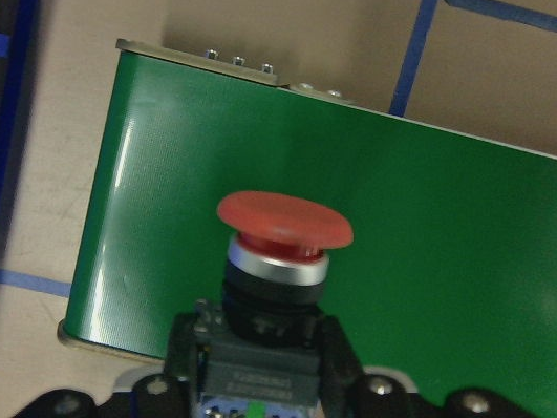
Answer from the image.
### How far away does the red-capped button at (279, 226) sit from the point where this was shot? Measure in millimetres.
Roughly 153 millimetres

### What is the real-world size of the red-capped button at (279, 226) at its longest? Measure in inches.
Roughly 1.8 inches

